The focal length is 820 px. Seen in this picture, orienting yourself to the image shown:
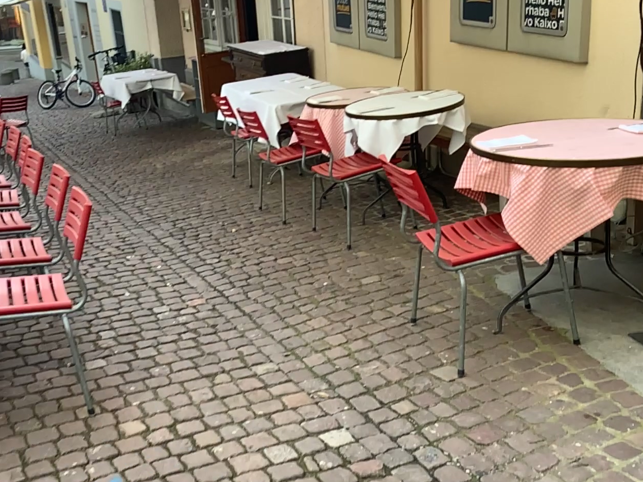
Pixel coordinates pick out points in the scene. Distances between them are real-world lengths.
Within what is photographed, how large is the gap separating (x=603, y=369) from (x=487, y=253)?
0.57 meters

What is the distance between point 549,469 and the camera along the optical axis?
2395mm

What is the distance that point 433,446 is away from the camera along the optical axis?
258 cm

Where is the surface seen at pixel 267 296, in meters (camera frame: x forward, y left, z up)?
(4.06, 0.27, -0.27)

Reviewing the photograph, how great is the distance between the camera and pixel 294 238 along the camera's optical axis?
4.99m

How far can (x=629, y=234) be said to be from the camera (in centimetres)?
417

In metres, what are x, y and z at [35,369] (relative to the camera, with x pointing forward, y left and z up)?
(3.36, 1.19, -0.54)

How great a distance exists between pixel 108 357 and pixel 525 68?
9.96ft

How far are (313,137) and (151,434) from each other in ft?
7.93

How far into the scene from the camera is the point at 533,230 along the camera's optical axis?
300cm

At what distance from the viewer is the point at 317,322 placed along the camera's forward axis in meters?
3.67

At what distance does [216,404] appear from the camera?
2964 mm

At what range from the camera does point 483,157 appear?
3142 mm

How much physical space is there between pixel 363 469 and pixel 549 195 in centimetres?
117

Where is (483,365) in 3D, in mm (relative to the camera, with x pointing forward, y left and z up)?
(3077, -597, -461)

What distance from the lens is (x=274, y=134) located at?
16.2ft
